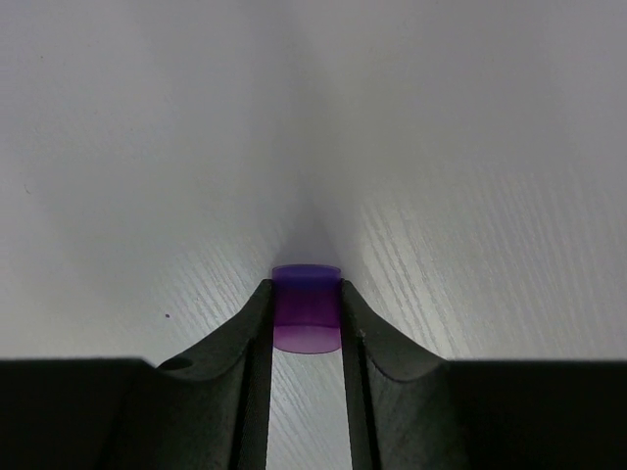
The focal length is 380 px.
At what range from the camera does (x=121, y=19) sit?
135 millimetres

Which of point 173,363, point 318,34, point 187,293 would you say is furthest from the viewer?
point 187,293

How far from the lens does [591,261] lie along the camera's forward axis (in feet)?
0.499

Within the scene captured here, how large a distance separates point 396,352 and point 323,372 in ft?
0.296

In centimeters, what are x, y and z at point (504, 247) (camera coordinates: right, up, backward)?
(7.6, -0.4, -15.1)

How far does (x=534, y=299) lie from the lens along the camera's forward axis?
0.155m

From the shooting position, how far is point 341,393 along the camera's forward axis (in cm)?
16.5

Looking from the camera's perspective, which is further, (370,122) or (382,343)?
(370,122)

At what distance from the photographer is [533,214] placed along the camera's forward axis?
14.8 cm

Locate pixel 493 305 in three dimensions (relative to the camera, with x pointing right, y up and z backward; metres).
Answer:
(0.074, -0.029, -0.156)

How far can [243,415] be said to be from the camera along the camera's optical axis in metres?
0.070

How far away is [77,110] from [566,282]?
0.663ft

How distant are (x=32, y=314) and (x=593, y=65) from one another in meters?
0.239

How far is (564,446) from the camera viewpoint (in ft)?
0.099

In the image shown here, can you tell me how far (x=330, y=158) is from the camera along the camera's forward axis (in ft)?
0.473

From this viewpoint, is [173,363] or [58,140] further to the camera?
[58,140]

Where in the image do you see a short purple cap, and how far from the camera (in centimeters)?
(306, 308), 13.9 centimeters

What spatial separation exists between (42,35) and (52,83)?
1.6 centimetres
